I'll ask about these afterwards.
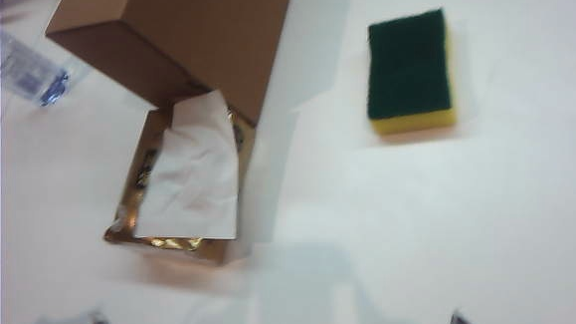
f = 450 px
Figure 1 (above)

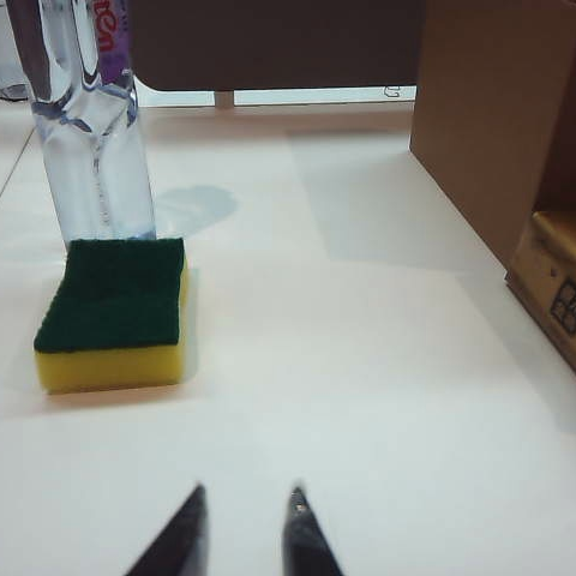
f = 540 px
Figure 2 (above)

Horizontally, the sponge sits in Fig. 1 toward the right.
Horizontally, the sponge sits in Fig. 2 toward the left.
